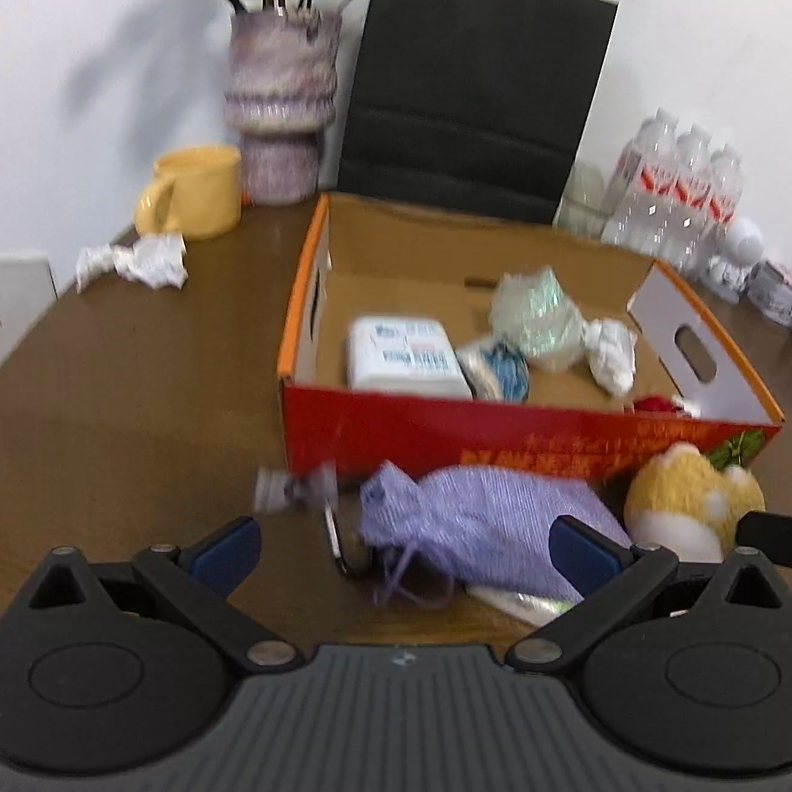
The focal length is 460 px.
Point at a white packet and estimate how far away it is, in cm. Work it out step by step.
Pixel: (402, 359)
Edge pixels: (345, 352), (457, 360)
Apparent span = sqrt((457 - 345)**2 + (360 - 352)**2) = 112 px
True span ~ 6.5 cm
Distance = focal length * true span / apparent span = 460 * 6.5 / 112 = 26.7 cm
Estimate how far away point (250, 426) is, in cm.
26.0
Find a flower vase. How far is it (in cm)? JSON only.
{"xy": [281, 103], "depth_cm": 39.3}
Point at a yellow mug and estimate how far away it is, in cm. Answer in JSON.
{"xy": [195, 189], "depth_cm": 37.4}
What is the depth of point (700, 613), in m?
0.061
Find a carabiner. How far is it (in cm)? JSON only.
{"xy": [342, 542], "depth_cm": 21.7}
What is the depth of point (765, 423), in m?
0.234
